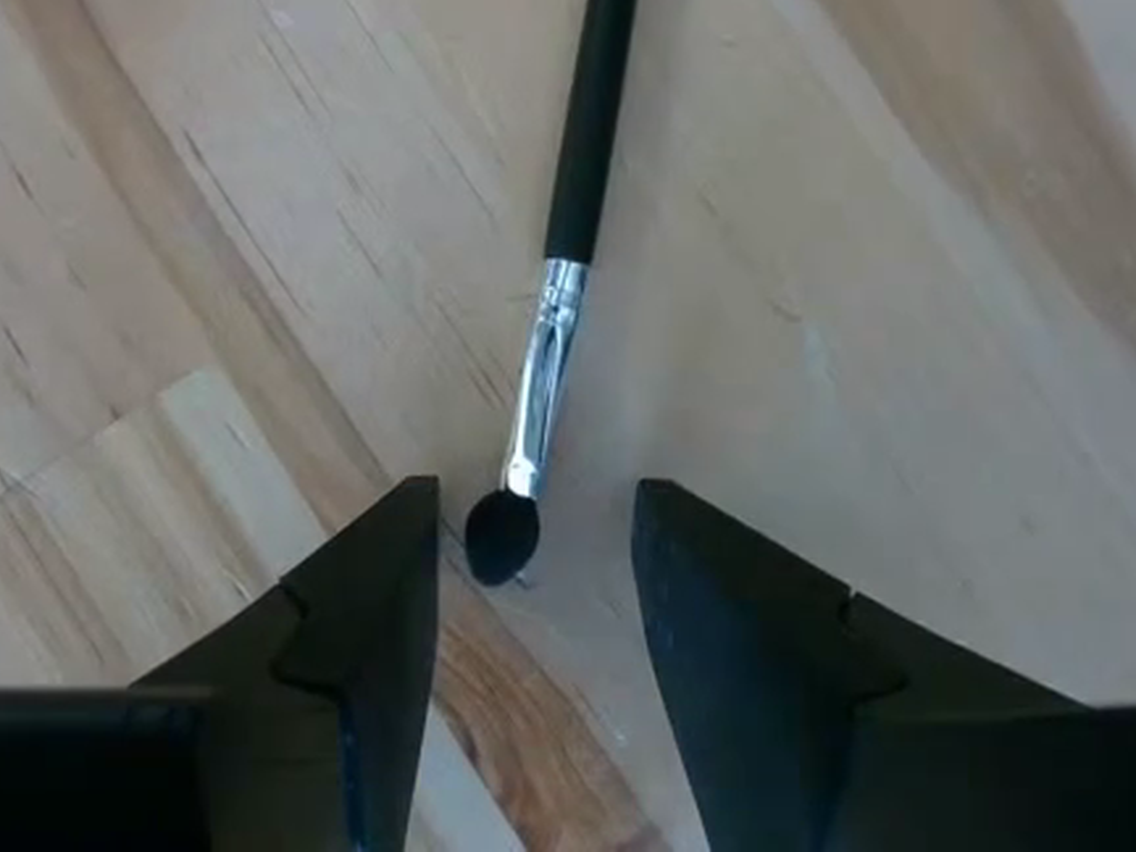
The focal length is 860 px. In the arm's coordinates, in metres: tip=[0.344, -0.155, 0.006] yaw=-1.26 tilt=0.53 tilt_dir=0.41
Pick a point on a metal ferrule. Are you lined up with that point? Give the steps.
Metal ferrule: at (564, 274)
Spot straight below the gripper: (546, 533)
Offset right in the picture ≈ 0.003 m
Offset up in the picture ≈ 0.032 m
Picture right, in the arm's axes = (cos(yaw), sin(yaw)) = (cos(-1.26), sin(-1.26)) = (0.306, -0.952)
Picture up, in the arm's axes = (-sin(yaw), cos(yaw)) = (0.952, 0.306)
Move = offset right * picture right + offset up * picture up = 0.003 * (0.306, -0.952) + 0.032 * (0.952, 0.306) = (0.031, 0.007) m
Goal = tip + move = (0.344, -0.155) + (0.031, 0.007) = (0.375, -0.148) m
Distance to move = sqrt(0.031^2 + 0.007^2) = 0.032 m
Lined up (within 0.02 m)? 0.032 >= 0.02, so no
